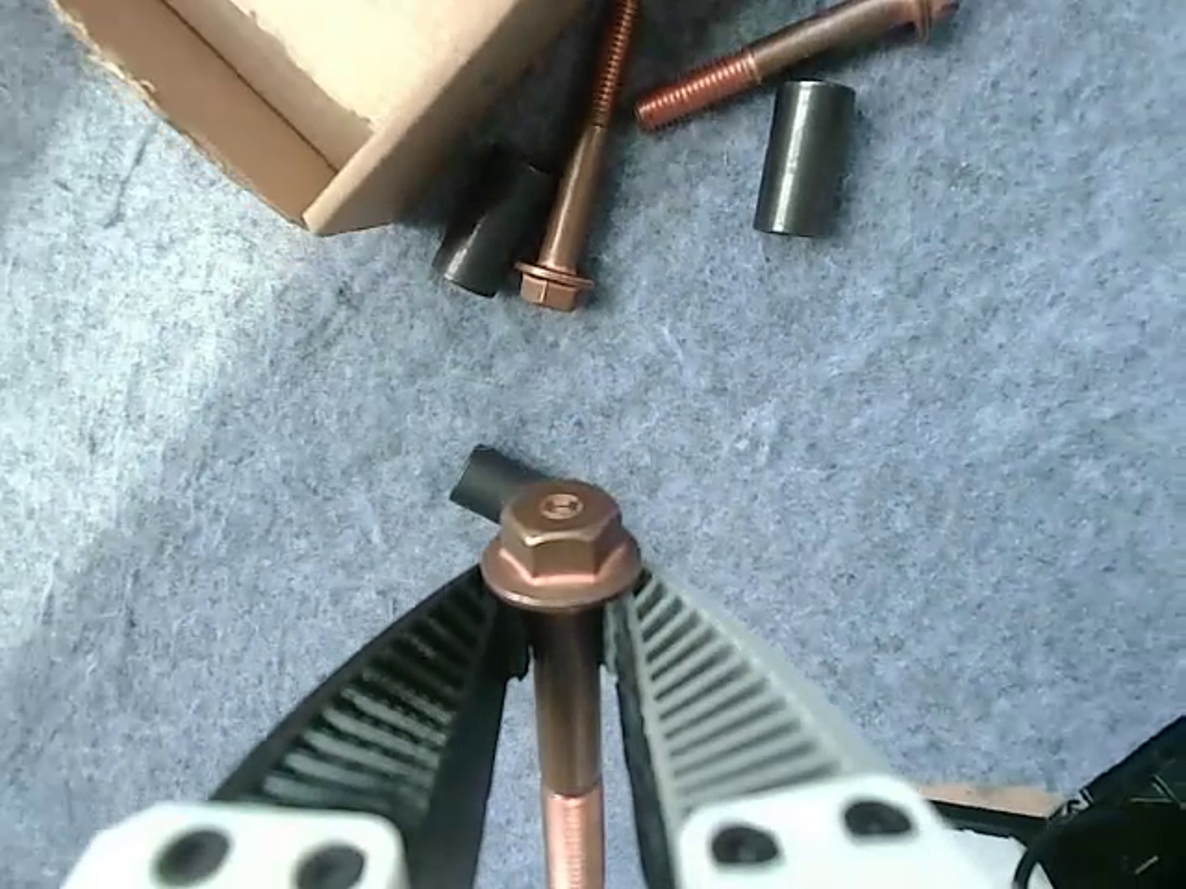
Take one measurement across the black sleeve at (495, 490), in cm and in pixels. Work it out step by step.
Real span ≈ 1.8 cm
Endpoints: (483, 516), (512, 458)
Apparent span = √((512 - 483)² + (516 - 458)²) = 65 px
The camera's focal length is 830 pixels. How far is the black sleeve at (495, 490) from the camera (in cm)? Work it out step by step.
Distance = focal length · real span / apparent span = 830 · 1.8 / 65 = 23.0 cm
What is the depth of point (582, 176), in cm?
20.6
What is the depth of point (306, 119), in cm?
21.3
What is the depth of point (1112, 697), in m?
0.245
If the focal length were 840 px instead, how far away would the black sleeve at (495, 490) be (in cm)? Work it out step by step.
Distance = focal length · real span / apparent span = 840 · 1.8 / 65 = 23.3 cm
